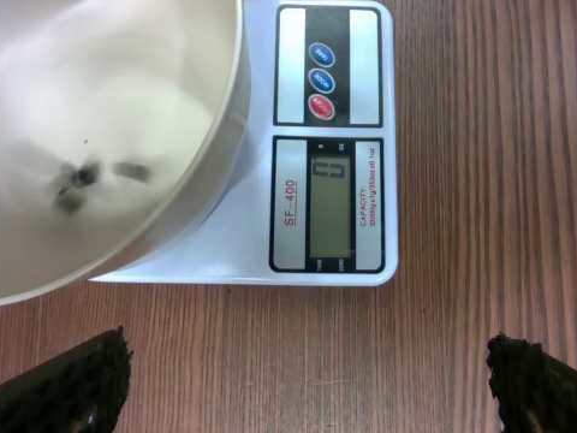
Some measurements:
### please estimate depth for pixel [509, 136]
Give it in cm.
20

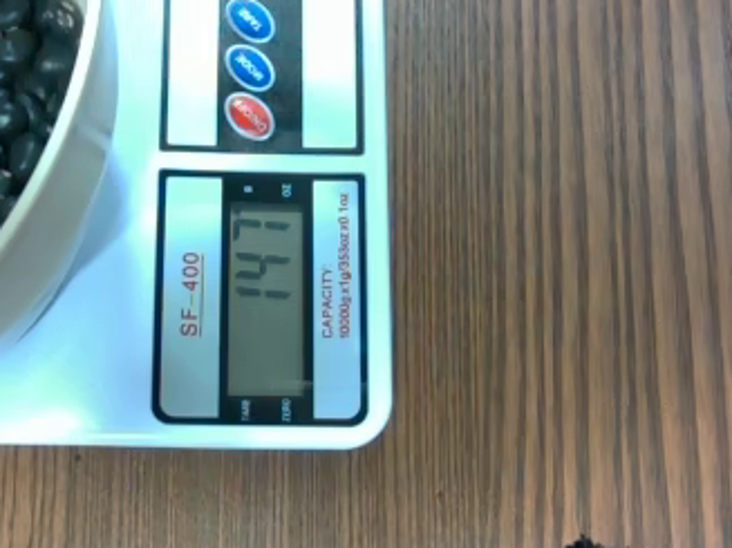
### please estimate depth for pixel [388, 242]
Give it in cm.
20

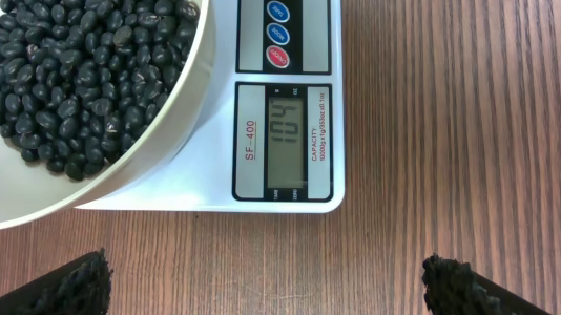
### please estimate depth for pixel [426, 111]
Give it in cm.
21

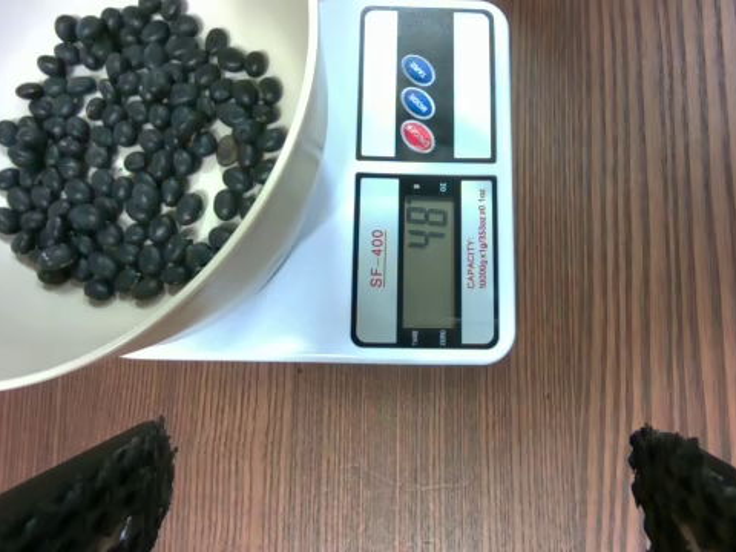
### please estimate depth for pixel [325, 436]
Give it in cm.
21

